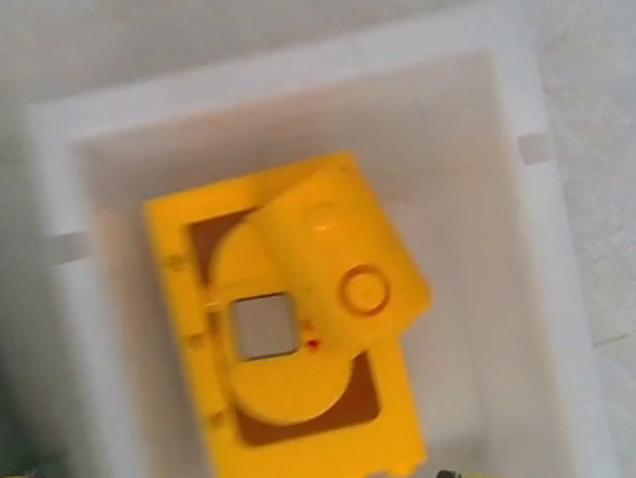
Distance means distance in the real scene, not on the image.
Straight-line distance, pixel <288, 397> to pixel <517, 136>: 98 mm.
The photo places pixel <517, 136> at a depth of 167 mm.
The estimated distance from pixel <464, 30> to pixel <404, 279> is 62 mm.
From the camera's viewpoint, the farther of pixel <416, 448> and pixel <464, 30> is pixel <416, 448>.
Of pixel <288, 397> and pixel <448, 175>, the one in front from the camera's view is pixel <288, 397>.
From the lens, pixel <404, 279> is about 183 mm away.
